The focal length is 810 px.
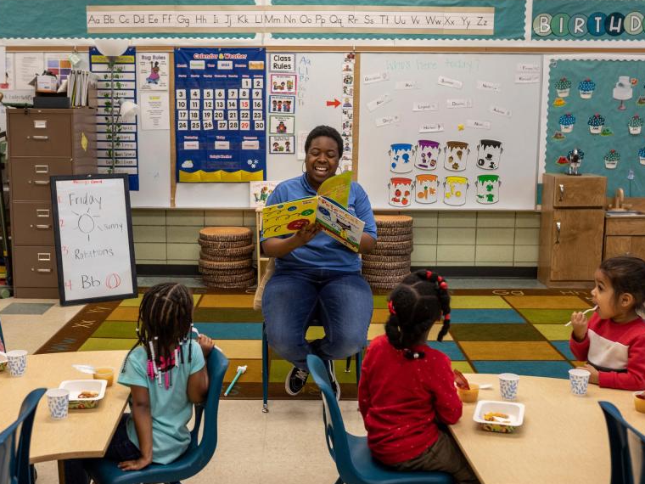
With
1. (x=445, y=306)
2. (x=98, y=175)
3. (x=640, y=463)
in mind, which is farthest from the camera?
(x=98, y=175)

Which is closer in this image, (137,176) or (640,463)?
(640,463)

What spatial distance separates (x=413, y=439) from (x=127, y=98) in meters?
5.13

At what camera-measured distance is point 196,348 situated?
258 cm

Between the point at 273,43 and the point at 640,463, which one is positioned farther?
the point at 273,43

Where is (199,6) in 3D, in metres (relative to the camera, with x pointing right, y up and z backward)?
(-1.03, 1.97, -6.75)

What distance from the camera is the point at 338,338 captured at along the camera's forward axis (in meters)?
3.91

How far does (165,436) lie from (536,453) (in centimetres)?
112

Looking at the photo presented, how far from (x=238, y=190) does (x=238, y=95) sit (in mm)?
806

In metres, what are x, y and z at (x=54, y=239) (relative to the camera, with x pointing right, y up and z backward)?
(-2.03, 0.02, -6.08)

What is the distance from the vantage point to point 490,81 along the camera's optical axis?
6885 millimetres

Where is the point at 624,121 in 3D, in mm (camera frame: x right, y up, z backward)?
(2558, 1026, -7007)

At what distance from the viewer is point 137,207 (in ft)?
22.9

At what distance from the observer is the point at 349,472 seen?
97.4 inches

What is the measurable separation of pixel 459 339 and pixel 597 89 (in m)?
2.84

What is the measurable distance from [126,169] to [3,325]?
1.87 metres

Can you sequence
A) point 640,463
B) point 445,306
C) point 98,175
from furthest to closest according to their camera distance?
1. point 98,175
2. point 445,306
3. point 640,463

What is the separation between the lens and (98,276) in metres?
6.14

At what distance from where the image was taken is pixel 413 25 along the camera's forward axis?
6.80 metres

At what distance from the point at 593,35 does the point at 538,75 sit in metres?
0.56

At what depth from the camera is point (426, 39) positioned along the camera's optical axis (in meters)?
6.83

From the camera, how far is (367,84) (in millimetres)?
6830

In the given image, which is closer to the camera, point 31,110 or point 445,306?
point 445,306
